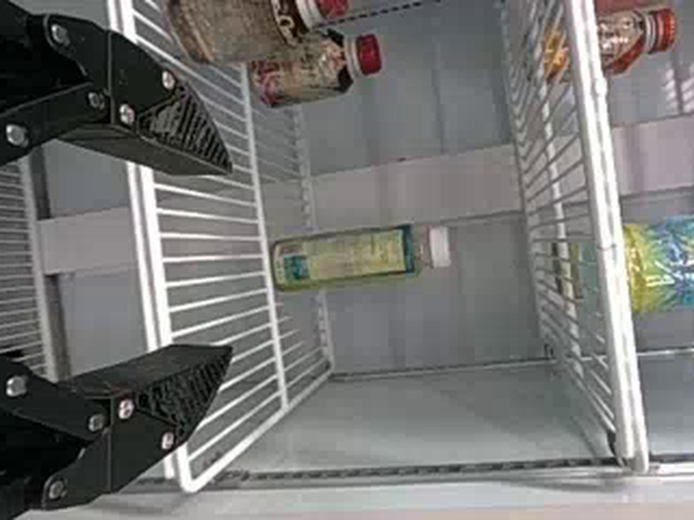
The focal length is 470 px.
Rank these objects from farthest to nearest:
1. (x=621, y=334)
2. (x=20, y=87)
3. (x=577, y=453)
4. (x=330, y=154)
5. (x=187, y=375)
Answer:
(x=330, y=154)
(x=577, y=453)
(x=621, y=334)
(x=187, y=375)
(x=20, y=87)

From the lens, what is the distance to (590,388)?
35.4cm

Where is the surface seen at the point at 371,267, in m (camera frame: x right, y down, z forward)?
(0.025, 0.007, 0.449)

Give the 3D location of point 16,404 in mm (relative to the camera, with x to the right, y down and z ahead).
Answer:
(-62, 27, 94)

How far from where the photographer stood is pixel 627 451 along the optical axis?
25.4cm

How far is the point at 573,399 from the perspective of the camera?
0.42 meters

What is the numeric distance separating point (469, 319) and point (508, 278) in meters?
0.07

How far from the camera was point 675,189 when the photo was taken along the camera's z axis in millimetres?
531

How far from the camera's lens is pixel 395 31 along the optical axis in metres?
0.62

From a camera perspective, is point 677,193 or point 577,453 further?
point 677,193

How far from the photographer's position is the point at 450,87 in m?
0.61

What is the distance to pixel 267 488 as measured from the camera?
1.127 ft

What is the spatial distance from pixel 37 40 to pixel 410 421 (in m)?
0.40

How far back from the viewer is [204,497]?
345 mm

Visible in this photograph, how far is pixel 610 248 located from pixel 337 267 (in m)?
0.26

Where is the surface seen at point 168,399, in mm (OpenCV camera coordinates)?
(-55, 43, 150)

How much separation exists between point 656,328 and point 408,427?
13.96 inches

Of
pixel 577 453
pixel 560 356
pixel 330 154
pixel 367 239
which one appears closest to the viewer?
pixel 577 453

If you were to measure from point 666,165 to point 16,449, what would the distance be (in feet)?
2.09

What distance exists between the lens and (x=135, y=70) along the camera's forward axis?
0.460 feet

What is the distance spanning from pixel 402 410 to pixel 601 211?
0.945 feet

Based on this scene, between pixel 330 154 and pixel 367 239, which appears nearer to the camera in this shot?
pixel 367 239

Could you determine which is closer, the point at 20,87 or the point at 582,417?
the point at 20,87
